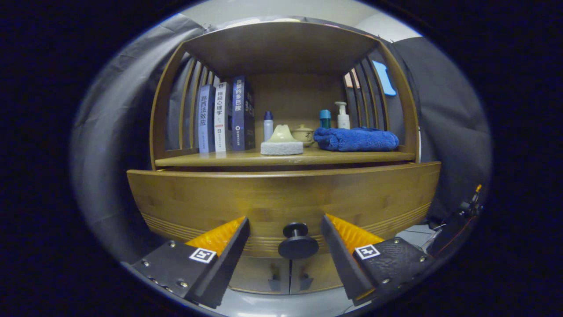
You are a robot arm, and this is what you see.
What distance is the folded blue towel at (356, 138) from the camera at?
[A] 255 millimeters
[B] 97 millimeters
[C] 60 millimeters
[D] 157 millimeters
A
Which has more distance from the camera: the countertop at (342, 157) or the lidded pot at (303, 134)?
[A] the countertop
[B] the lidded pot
B
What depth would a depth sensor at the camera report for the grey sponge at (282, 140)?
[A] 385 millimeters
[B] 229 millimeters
B
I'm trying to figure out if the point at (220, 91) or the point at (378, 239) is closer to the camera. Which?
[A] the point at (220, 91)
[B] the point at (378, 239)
B
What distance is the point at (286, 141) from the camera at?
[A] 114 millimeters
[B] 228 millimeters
B
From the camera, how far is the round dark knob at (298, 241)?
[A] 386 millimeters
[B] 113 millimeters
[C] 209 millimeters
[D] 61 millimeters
B
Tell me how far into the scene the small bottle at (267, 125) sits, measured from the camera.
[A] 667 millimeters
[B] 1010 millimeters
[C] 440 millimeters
C
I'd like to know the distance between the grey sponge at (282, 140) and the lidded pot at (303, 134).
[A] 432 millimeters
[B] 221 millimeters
B
